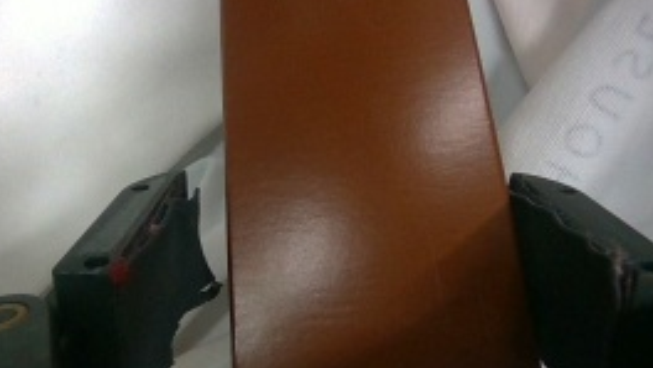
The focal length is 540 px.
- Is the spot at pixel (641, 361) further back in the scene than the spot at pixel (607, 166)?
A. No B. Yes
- A
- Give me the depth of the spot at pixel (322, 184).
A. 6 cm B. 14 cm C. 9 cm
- C
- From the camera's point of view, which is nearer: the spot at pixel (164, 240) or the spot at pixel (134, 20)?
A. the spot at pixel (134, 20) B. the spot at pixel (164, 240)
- B
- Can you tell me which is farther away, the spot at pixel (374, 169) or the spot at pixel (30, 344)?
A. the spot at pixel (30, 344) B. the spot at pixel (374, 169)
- B
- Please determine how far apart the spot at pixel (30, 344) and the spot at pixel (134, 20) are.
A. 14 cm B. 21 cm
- A
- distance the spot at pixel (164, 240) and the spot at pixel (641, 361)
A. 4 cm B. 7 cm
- B
